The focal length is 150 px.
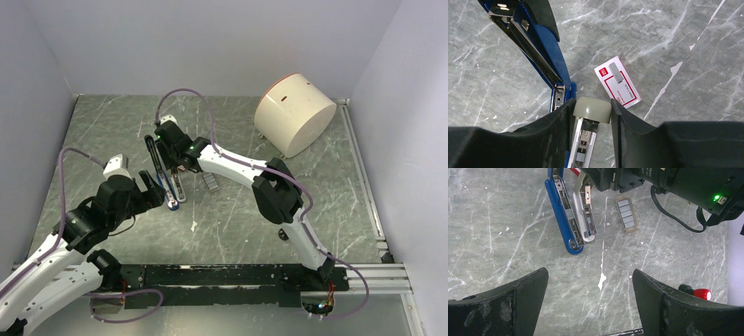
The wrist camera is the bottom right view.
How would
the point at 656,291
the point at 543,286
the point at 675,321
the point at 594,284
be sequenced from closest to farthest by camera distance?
the point at 675,321 → the point at 656,291 → the point at 543,286 → the point at 594,284

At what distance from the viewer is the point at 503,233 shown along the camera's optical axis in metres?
0.26

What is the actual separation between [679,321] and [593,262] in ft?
0.88

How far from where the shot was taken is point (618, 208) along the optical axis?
0.36m

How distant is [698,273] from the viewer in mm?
514

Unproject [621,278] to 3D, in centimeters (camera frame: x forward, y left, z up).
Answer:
(36.5, -6.2, -6.1)

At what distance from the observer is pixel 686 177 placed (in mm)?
132

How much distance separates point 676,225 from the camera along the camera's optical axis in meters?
0.47

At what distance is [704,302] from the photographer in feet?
0.23

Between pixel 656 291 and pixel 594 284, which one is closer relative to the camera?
pixel 656 291

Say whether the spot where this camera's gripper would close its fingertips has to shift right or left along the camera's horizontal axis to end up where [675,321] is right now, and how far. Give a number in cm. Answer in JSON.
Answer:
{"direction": "right", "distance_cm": 4.4}

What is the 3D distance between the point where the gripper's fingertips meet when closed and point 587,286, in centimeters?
18.3

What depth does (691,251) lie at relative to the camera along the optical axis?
49.8 centimetres

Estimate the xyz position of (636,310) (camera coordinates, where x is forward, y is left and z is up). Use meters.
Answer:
(0.386, -0.107, -0.147)

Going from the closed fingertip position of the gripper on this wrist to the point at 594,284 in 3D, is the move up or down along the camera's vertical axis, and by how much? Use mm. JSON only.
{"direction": "down", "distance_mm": 51}

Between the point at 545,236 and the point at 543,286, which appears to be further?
the point at 545,236

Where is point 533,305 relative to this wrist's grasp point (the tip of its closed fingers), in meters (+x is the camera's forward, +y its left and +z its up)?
(-0.035, 0.042, -0.023)

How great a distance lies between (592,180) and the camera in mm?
214

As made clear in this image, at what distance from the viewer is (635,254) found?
387mm

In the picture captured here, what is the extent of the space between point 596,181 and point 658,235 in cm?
28.9

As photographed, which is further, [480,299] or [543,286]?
[543,286]

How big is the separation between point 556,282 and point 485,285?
11.5 centimetres

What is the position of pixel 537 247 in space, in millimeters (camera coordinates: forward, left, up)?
(280, 108, 11)

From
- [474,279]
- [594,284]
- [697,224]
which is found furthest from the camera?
[697,224]

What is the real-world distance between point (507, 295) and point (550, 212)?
23.6cm

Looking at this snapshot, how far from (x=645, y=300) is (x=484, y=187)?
0.29 m

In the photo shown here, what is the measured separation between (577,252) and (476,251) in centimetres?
16.9
